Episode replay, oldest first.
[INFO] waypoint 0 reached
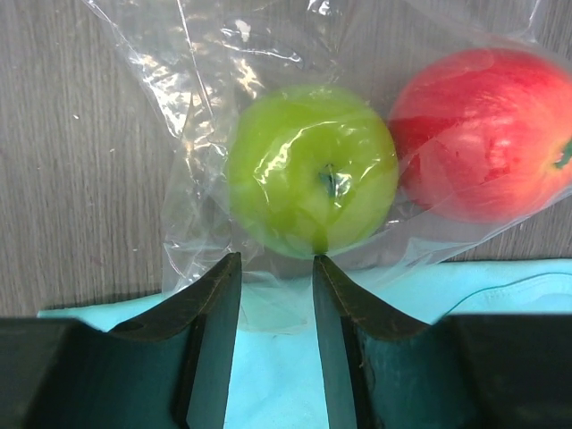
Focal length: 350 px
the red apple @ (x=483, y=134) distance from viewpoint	0.13 m.
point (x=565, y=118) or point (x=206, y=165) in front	Point (x=565, y=118).
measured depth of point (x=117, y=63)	0.18 m.
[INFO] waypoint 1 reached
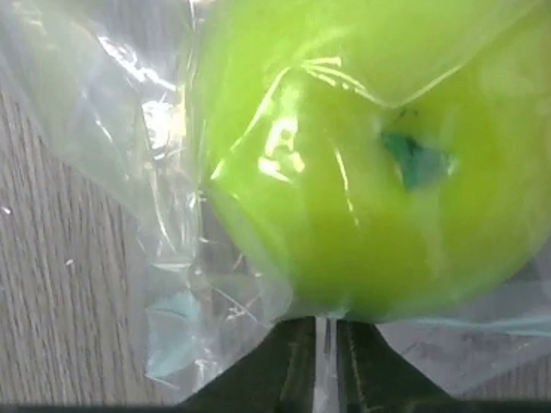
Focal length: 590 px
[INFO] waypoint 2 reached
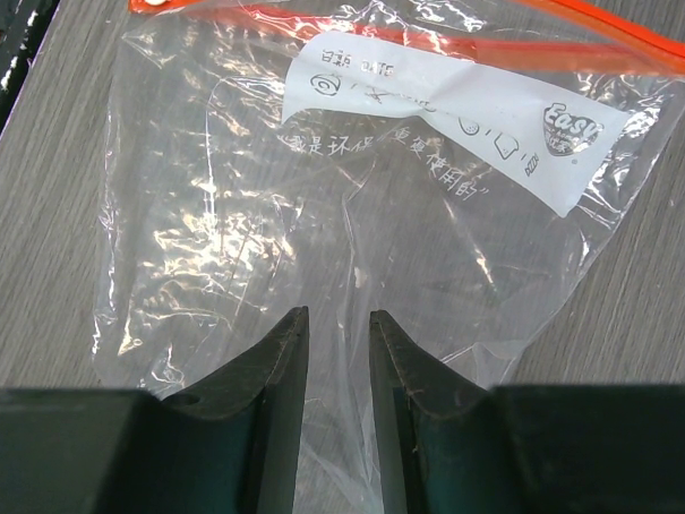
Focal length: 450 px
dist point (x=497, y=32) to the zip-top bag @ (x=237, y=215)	0.17 m.
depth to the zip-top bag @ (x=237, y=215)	0.23 m.
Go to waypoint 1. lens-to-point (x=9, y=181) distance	0.18 m.
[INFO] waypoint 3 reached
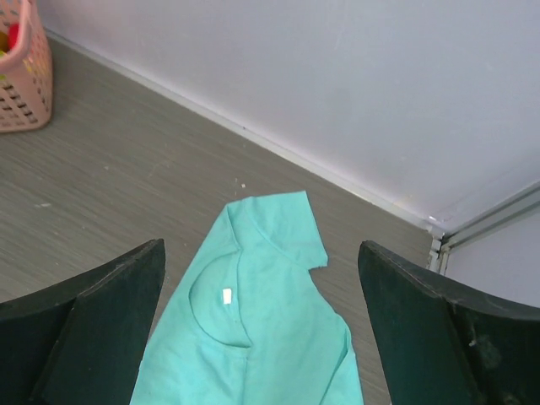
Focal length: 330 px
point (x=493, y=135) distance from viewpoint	0.50 m.
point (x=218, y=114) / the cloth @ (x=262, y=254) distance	0.34 m.
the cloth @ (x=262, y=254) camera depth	0.60 m.
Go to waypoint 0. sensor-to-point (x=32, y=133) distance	0.18 m.
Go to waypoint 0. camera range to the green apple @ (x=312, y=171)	0.13 m.
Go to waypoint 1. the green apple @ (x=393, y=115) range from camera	0.10 m.
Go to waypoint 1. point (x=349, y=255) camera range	0.10 m.
